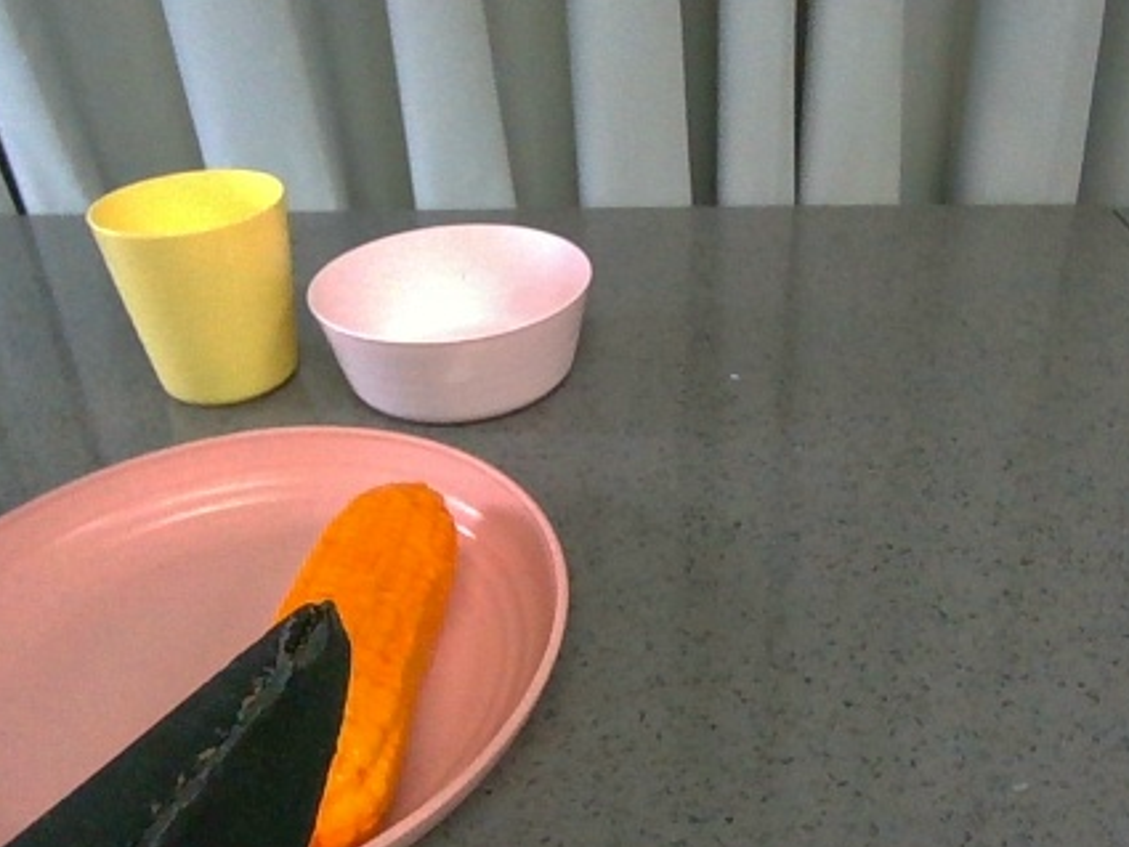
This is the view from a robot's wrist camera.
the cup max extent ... 103 millimetres
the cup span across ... 65 millimetres
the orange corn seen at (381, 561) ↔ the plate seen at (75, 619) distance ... 109 millimetres
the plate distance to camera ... 329 millimetres
